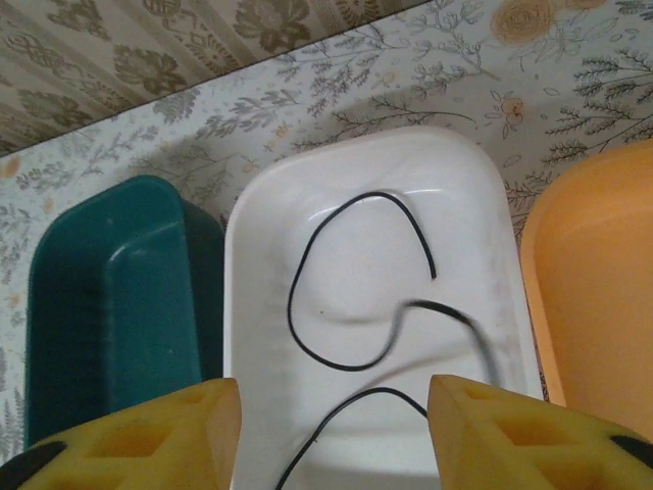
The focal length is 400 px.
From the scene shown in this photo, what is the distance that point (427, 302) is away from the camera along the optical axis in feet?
0.833

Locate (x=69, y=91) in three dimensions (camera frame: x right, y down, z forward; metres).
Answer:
(-0.270, -0.160, 0.410)

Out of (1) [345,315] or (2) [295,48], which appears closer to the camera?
(1) [345,315]

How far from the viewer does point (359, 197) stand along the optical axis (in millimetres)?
284

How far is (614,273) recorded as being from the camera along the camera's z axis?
0.707 feet

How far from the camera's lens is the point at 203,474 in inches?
2.75

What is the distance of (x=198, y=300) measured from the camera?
25.5 centimetres

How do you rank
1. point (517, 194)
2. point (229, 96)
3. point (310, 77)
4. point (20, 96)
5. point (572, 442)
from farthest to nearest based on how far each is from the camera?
point (20, 96) → point (229, 96) → point (310, 77) → point (517, 194) → point (572, 442)

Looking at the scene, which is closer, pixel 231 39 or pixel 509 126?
pixel 509 126

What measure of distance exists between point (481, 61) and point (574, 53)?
5.7 cm

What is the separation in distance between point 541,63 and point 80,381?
1.380 ft

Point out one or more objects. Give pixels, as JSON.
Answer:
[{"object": "white tray", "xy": [469, 195]}]

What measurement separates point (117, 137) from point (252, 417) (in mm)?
331

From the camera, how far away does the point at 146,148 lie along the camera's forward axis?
0.396 metres

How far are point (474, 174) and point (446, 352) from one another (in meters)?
0.110

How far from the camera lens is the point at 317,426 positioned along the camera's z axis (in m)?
0.264

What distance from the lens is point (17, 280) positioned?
43.4 centimetres

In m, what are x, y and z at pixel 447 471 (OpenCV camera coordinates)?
(0.024, 0.046, 0.081)
